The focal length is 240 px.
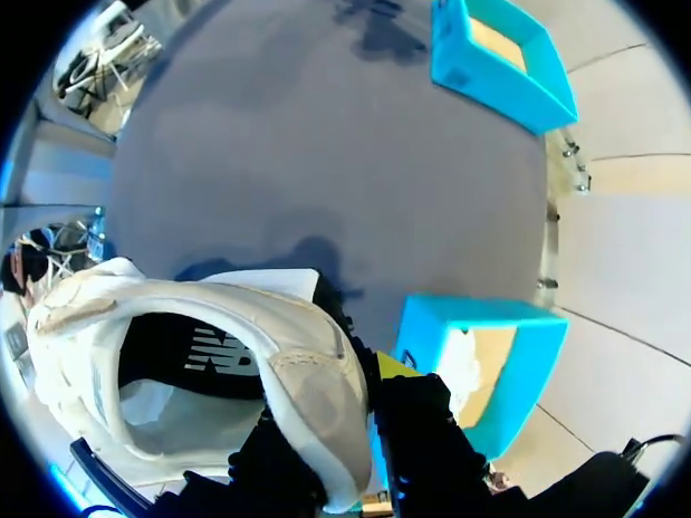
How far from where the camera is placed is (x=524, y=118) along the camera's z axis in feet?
1.071

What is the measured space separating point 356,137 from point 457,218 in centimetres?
21.5

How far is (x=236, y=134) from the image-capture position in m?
0.316

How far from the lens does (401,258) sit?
0.367 meters

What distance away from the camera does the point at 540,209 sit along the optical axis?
1.273 feet

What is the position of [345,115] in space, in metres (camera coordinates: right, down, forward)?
(-0.003, -0.232, 0.329)

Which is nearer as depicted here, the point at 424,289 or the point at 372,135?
the point at 372,135

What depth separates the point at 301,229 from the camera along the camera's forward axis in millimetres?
346

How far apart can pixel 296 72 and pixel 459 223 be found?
0.396m

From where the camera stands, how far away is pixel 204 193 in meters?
0.323

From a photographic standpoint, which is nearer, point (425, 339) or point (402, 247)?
point (425, 339)

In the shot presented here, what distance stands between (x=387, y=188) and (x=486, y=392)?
0.517 m

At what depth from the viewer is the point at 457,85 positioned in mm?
316

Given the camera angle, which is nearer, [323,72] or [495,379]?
[323,72]

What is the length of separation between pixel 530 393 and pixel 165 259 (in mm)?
750

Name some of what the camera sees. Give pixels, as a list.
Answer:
- shoe (209,362)

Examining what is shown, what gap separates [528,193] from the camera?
379mm

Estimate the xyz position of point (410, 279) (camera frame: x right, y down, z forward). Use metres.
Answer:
(0.106, 0.034, 0.373)
